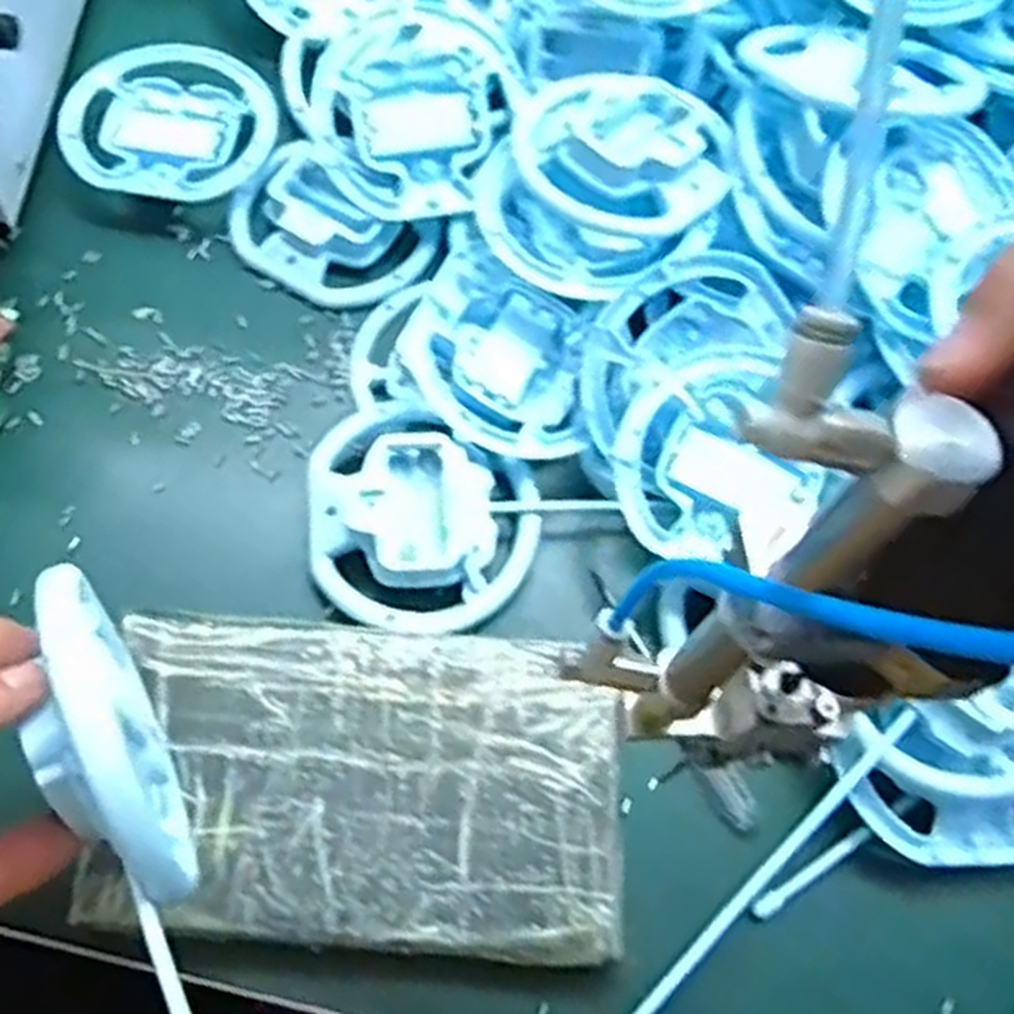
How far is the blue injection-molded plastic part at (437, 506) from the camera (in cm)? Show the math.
Edge pixels: (307, 519), (541, 519)
Actual span: about 10.0 cm
Apparent span = 541 - 307 = 234 px
Focal length: about 1060 px
Depth = focal length * actual span / apparent span = 1060 * 10.0 / 234 = 45.3 cm
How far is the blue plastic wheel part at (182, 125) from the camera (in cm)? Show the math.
Edge pixels: (55, 124), (280, 124)
Actual span: about 11.5 cm
Apparent span = 280 - 55 = 225 px
Depth = focal length * actual span / apparent span = 1060 * 11.5 / 225 = 54.2 cm
